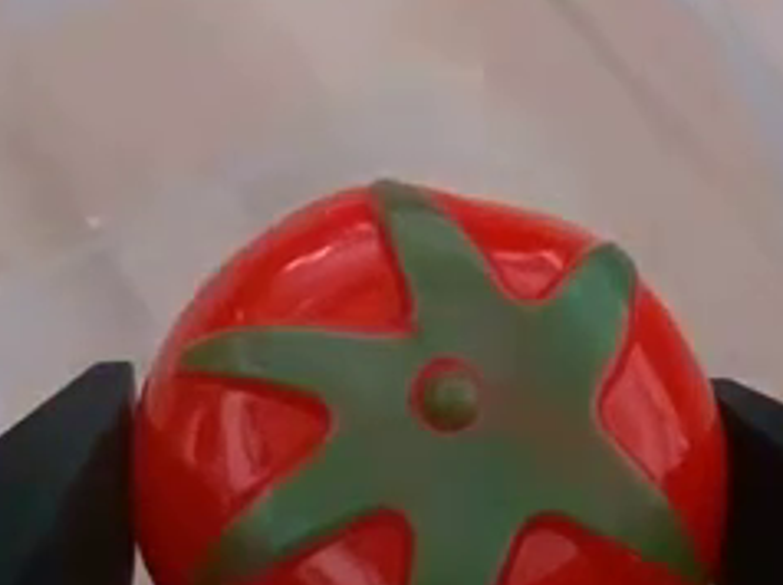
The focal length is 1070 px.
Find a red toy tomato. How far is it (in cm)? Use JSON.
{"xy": [432, 451], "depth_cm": 8.5}
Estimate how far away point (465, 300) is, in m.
0.091
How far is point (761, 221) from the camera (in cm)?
18.0
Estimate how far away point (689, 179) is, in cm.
18.1
